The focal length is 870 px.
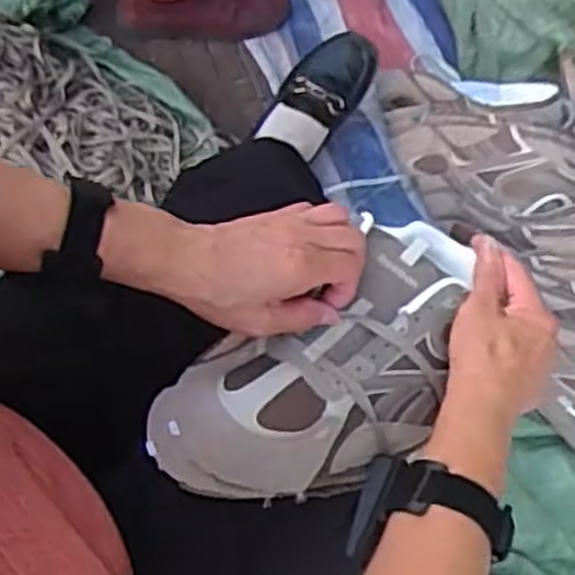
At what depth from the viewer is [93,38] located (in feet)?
3.615

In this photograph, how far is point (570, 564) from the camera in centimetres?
94.3

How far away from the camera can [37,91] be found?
3.386 feet

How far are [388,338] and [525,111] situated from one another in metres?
0.505

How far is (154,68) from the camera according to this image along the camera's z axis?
1.114 meters

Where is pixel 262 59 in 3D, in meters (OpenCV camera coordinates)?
(-0.034, -0.307, 1.158)

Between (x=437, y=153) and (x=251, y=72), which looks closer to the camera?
(x=437, y=153)

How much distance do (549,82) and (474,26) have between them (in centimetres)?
11.5

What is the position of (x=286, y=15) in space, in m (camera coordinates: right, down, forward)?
(-0.001, -0.375, 1.184)

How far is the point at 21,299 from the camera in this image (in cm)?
54.4

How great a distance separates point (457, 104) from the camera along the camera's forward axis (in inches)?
40.50

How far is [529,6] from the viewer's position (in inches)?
39.70

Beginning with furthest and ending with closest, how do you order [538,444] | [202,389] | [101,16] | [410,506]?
[101,16] > [538,444] > [202,389] > [410,506]

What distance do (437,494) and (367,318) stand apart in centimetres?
12.9

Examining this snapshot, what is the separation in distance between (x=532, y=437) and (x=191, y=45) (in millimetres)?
651

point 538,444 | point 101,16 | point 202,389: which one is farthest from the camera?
point 101,16

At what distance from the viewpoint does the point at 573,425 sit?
955 mm

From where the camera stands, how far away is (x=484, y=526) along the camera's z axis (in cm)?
49.6

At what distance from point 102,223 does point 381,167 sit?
65.0 cm

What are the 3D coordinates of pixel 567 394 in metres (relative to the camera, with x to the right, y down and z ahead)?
(0.291, 0.110, 0.942)

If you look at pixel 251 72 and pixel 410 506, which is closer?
pixel 410 506

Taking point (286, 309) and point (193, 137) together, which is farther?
point (193, 137)

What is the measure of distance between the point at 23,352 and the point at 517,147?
2.013 ft
